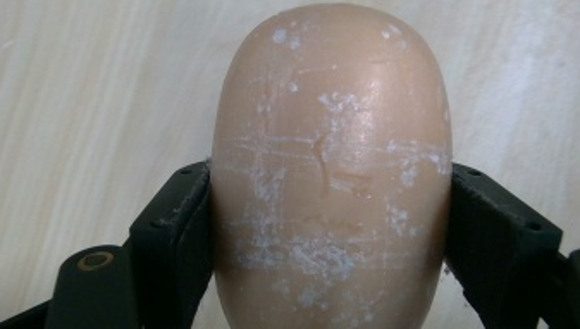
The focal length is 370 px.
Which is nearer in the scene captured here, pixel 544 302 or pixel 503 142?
pixel 544 302

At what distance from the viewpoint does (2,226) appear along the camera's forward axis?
0.206 meters

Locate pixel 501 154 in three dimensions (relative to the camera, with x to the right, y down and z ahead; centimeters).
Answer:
(9.9, -0.5, 17.3)

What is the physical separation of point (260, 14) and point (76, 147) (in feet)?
0.395

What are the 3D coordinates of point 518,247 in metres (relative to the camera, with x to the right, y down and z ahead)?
(0.041, 0.015, 0.066)

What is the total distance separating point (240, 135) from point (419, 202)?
0.039m

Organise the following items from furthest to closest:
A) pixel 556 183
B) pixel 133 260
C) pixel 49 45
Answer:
pixel 49 45 → pixel 556 183 → pixel 133 260

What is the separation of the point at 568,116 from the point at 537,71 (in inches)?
0.98

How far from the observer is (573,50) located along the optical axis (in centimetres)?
16.8

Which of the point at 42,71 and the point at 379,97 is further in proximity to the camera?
the point at 42,71

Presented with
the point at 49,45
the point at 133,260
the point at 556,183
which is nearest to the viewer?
the point at 133,260

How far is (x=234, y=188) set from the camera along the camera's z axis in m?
0.078

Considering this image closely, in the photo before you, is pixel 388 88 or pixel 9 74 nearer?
pixel 388 88

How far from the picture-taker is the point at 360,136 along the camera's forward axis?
71 millimetres

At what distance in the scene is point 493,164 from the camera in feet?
0.569

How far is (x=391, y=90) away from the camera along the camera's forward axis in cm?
7.2

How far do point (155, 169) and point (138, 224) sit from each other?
0.134 metres

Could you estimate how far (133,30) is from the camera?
0.196 m

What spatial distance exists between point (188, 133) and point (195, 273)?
0.126 metres

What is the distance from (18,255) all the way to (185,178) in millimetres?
178

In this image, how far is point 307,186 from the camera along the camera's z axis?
72 mm

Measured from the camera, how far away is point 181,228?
0.070 m

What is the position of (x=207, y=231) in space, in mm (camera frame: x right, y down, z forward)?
(-19, 15, 84)
